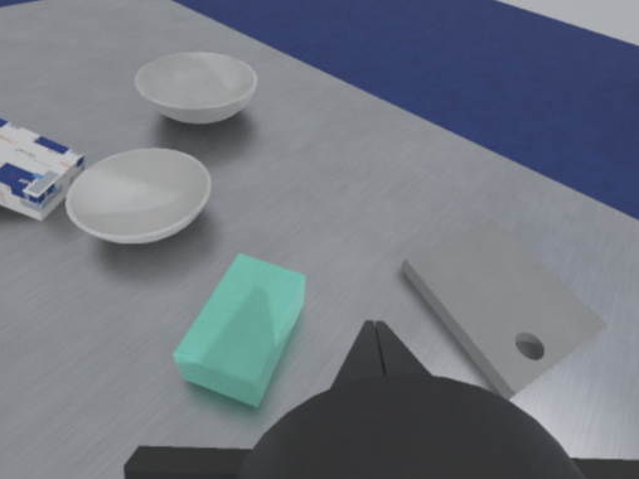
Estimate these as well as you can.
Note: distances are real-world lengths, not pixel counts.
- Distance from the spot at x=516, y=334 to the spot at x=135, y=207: 32.7cm
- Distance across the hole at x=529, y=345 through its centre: 2.1cm
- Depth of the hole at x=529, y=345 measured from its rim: 1.3cm
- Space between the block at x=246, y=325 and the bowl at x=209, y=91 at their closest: 19.2cm
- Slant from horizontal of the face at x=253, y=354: 0°
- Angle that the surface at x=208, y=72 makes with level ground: 52°
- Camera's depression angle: 50°
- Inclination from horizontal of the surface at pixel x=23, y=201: 90°
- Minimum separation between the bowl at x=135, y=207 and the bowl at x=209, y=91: 5.8cm
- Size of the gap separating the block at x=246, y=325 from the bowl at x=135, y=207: 5.6cm
